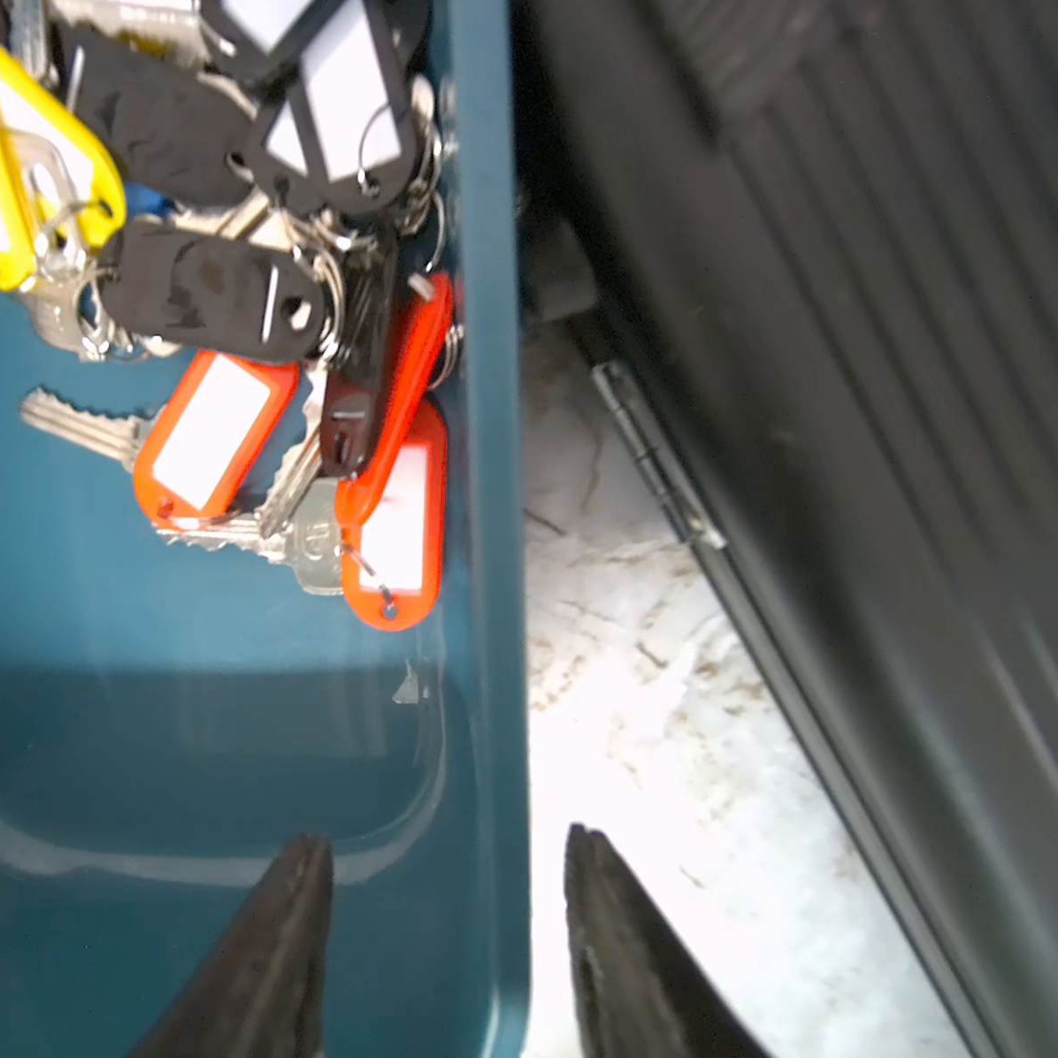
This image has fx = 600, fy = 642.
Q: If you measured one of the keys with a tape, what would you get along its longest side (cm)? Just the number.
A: 4.9
